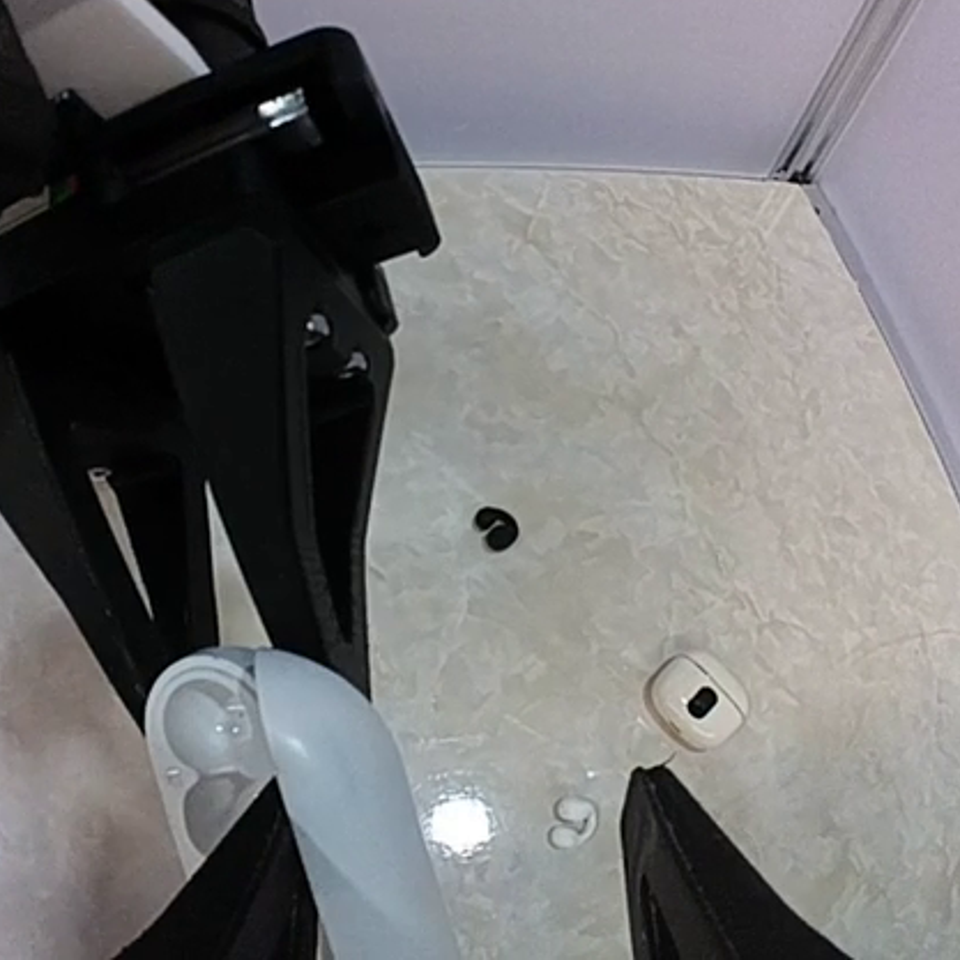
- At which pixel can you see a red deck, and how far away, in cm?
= no red deck visible
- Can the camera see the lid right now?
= yes
